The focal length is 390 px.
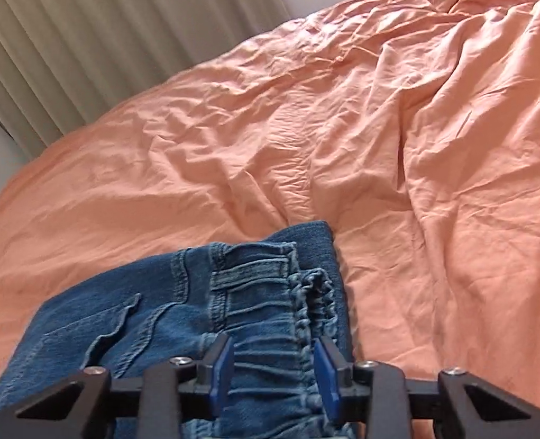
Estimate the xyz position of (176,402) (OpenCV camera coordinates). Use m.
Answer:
(-0.019, 0.037, 0.072)

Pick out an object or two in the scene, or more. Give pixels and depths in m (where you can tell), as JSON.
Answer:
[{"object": "jeans", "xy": [152, 317]}, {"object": "sheet", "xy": [491, 158], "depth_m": 0.287}]

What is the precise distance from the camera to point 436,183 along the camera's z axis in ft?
0.952

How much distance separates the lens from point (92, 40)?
140.1 cm

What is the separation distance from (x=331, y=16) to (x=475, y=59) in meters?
0.490

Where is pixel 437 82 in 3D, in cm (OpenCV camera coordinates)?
(18.8, -15.8, 40.3)

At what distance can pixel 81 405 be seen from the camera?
66 millimetres

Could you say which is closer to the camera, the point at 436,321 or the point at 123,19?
the point at 436,321

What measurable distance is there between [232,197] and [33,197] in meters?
0.613

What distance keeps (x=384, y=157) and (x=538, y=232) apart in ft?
0.499

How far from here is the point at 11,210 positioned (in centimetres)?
79.3

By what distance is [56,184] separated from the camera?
0.745m

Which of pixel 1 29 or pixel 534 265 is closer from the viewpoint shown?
pixel 534 265

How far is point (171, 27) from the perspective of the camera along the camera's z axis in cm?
138.3

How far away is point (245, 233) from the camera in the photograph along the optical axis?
0.353m

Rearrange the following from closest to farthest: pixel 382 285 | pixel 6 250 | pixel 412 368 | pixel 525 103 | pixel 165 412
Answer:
1. pixel 165 412
2. pixel 412 368
3. pixel 382 285
4. pixel 525 103
5. pixel 6 250

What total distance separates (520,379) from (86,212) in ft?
1.810

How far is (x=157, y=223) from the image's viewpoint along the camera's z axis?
0.420 metres
